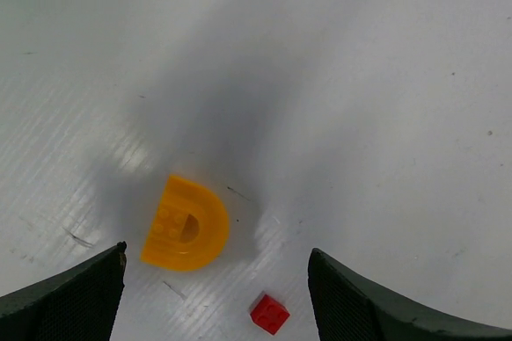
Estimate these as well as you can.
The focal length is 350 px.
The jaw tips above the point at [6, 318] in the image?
Yes

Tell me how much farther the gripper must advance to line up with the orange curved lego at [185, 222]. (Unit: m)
0.030 metres

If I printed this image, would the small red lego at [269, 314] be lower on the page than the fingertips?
Yes

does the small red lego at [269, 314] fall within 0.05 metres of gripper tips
No

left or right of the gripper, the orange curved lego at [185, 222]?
Left

